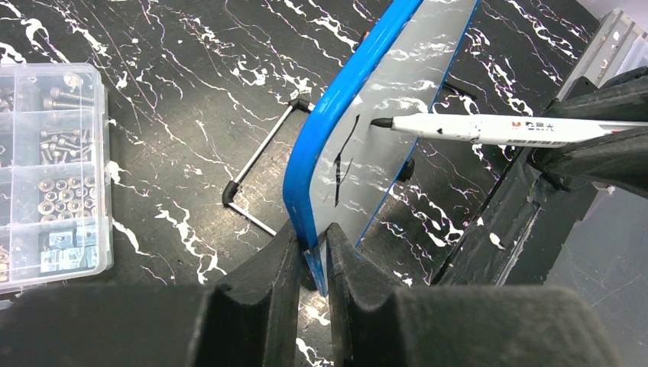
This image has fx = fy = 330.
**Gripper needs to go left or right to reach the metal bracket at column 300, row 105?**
left

